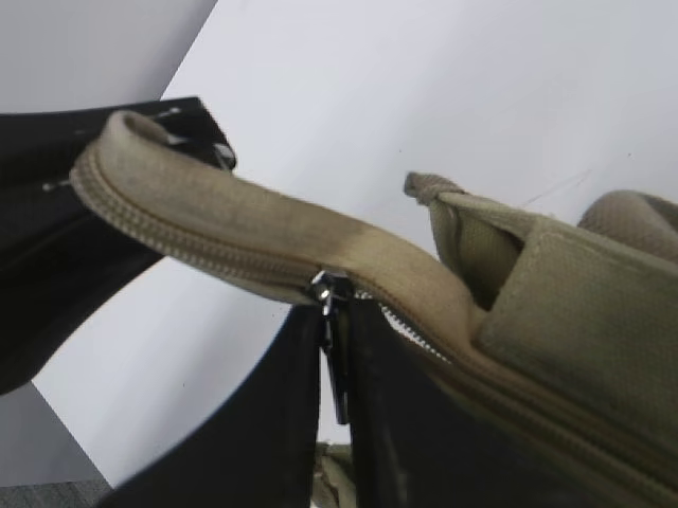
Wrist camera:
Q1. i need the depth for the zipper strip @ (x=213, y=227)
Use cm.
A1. About 10.5 cm.

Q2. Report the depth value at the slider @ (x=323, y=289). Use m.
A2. About 0.113 m.

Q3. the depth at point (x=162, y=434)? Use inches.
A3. About 16.5 in.

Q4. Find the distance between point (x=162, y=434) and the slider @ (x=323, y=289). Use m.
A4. About 0.368 m.

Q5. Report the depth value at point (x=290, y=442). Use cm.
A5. About 6.8 cm.

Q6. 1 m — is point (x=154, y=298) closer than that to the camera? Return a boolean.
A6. True

